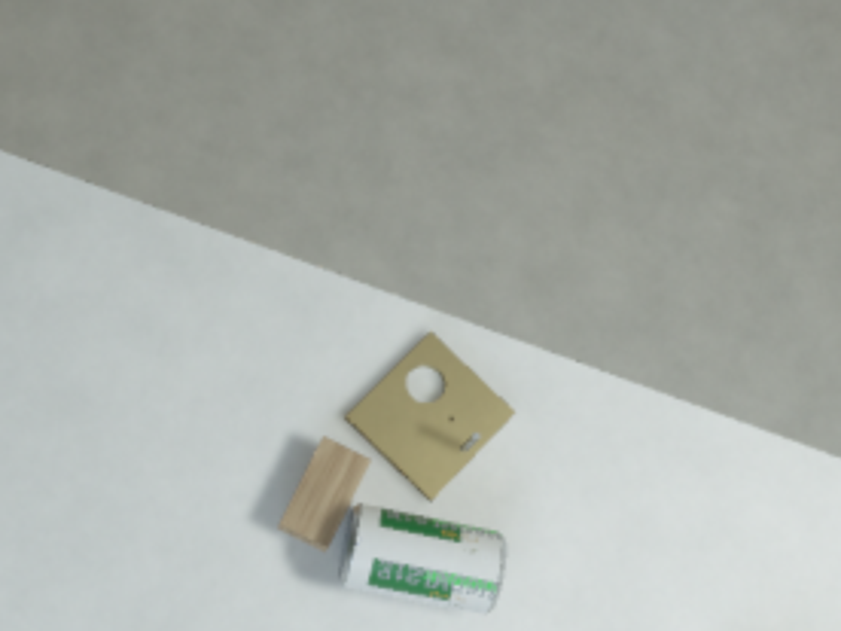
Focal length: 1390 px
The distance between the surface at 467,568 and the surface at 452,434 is 12.8 centimeters.
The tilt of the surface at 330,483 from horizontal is 0 deg.
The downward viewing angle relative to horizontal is 71 deg.
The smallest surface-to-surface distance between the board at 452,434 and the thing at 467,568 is 2.3 centimeters.
